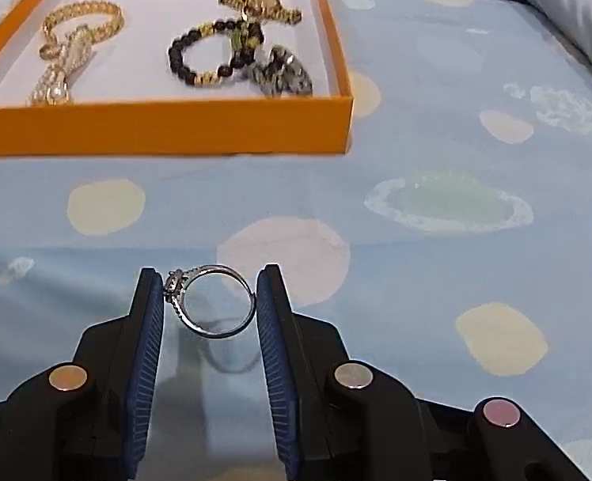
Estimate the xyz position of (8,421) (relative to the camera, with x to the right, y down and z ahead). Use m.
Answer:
(-0.042, 0.030, 0.063)

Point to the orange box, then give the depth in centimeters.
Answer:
[142,127], 20.2 centimeters

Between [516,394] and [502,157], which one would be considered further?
[502,157]

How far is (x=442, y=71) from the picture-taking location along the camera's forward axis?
0.266 metres

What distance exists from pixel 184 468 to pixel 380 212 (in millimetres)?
122

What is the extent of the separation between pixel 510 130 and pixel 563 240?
71 mm

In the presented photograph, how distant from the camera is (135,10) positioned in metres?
0.310

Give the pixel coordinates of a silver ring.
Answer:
(219, 301)

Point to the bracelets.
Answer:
[210,56]

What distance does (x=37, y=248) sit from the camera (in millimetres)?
180

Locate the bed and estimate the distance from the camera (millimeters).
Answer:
(447, 305), 172 millimeters

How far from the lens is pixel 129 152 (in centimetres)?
21.1

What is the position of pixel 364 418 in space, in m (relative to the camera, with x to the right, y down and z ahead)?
(0.012, 0.029, 0.075)

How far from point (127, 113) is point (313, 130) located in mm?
81

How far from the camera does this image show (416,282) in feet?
0.584

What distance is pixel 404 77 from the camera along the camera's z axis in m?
0.260

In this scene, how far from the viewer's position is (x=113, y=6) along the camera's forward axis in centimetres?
29.9

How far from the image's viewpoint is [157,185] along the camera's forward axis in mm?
205

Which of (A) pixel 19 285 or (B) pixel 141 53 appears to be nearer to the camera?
(A) pixel 19 285

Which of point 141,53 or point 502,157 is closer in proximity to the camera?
point 502,157

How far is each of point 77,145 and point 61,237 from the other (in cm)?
4.9
